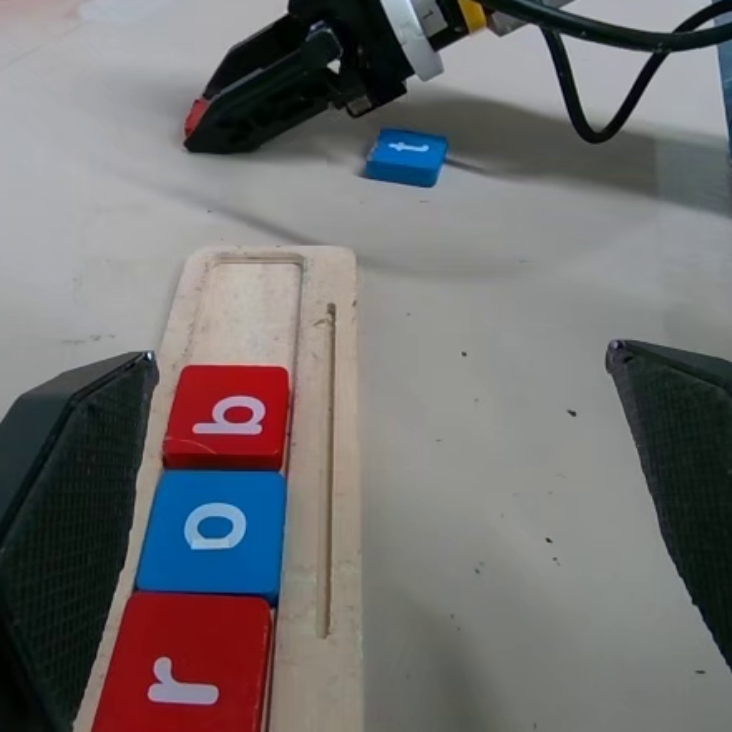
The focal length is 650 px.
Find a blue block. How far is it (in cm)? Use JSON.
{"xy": [214, 536], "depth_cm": 15.0}
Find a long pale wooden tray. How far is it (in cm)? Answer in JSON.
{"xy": [251, 304], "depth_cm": 22.1}
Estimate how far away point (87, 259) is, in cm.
24.1
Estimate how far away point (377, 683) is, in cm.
13.6
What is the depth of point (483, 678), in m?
0.14
